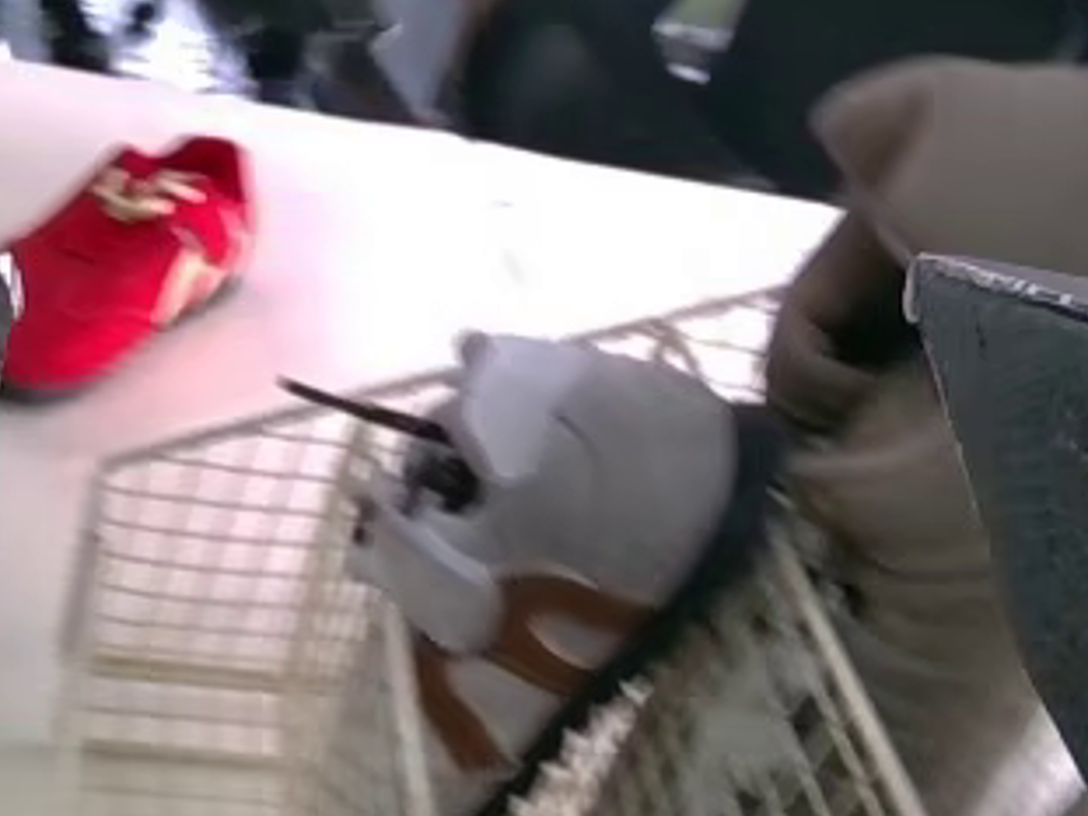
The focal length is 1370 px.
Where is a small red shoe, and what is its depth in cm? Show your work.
Position in the image: (152, 239)
Edges: (72, 200), (162, 330)
Size in pixels = √((162 - 72)² + (330 - 200)²) = 158 px
Actual size ≈ 6.6 cm
Depth = focal length × actual size / size in pixels = 1370 × 6.6 / 158 = 57.2 cm
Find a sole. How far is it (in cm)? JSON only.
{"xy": [760, 439], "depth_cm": 28.3}
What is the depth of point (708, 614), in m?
0.28
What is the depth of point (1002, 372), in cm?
9.1
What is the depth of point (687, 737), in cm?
31.6
